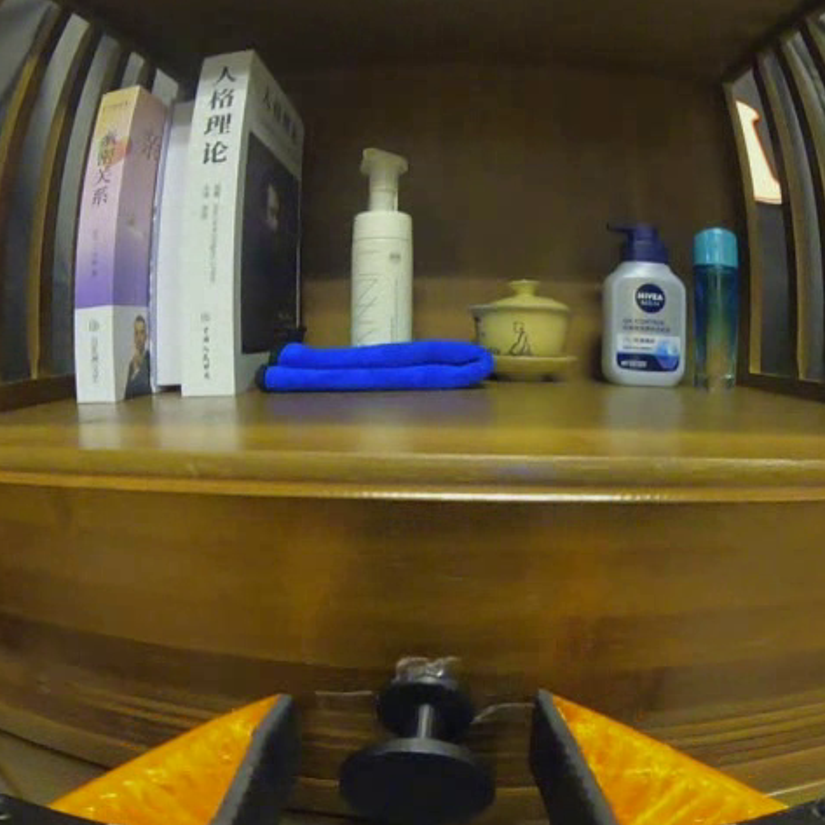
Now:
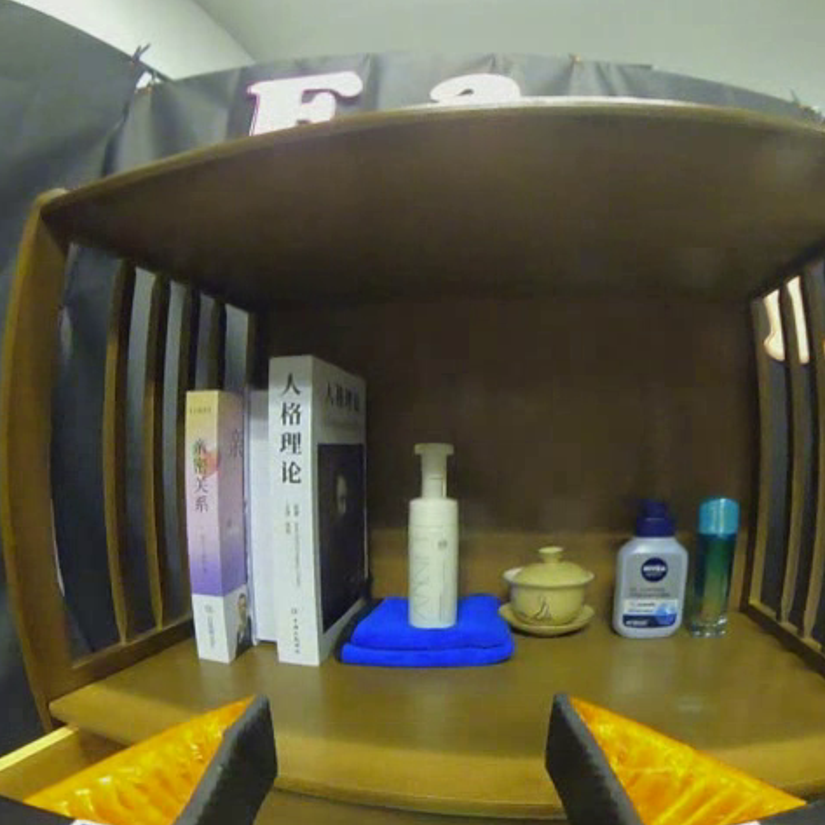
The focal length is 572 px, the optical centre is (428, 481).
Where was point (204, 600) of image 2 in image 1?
[90, 315]
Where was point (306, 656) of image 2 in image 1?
[218, 383]
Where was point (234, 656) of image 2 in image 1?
[124, 396]
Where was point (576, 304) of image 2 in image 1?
[537, 69]
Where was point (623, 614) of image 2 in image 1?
[616, 354]
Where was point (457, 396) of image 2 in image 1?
[406, 148]
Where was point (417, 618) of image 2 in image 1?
[364, 341]
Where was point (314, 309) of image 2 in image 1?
hidden
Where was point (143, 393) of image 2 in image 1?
[52, 119]
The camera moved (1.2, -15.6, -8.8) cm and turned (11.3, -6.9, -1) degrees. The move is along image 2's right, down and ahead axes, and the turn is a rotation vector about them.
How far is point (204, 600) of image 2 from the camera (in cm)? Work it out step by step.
Match in image 1: (90, 315)
Lens distortion: too large to triangulate
Depth ≈ 40.4 cm
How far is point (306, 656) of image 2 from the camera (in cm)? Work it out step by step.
Match in image 1: (218, 383)
Lens distortion: too large to triangulate
Depth ≈ 41.6 cm
